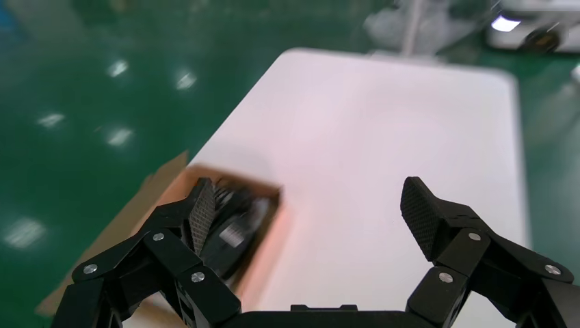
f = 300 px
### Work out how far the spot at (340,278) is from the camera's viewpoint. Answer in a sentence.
It's 40.8 cm away.

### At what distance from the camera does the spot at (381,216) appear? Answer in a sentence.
The camera is 46.2 cm from the spot at (381,216).

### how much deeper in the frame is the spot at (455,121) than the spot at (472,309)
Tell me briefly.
Looks like 21.2 cm.

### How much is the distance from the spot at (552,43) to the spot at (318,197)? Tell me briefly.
~173.5 cm

